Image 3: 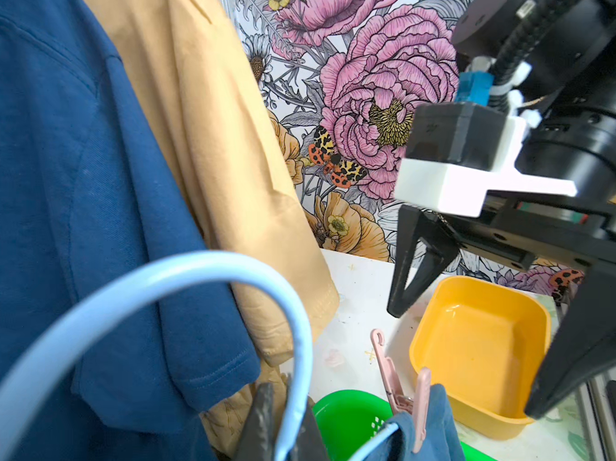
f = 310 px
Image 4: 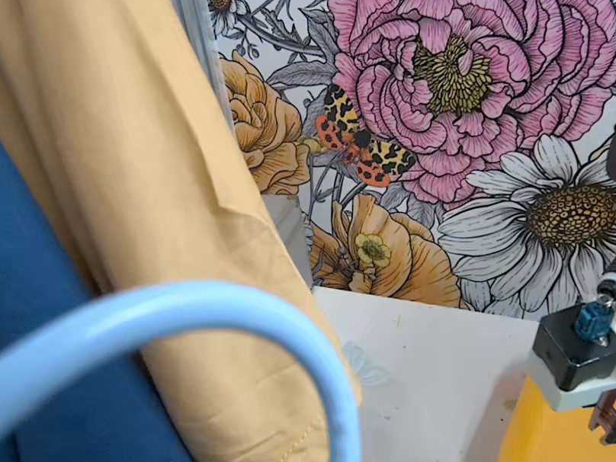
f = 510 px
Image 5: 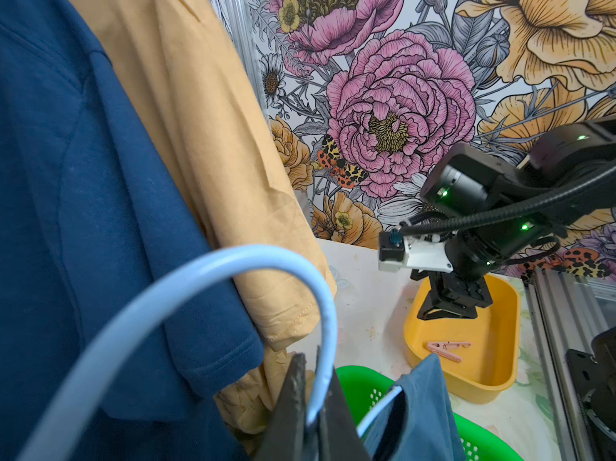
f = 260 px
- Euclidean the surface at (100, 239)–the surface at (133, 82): 0.082m
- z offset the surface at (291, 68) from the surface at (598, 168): 0.454m
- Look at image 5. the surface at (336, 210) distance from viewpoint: 0.817m
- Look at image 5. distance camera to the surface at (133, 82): 0.142m
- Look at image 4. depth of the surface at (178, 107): 0.158m
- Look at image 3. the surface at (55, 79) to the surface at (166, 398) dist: 0.188m
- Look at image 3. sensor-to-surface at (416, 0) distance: 0.539m
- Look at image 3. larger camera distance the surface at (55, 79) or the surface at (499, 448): the surface at (499, 448)
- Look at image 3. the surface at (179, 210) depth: 0.171m
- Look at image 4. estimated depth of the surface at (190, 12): 0.749m
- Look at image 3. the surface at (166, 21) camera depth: 0.143m
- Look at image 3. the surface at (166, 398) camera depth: 0.203m
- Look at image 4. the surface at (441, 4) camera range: 0.610m
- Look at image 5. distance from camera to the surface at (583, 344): 0.462m
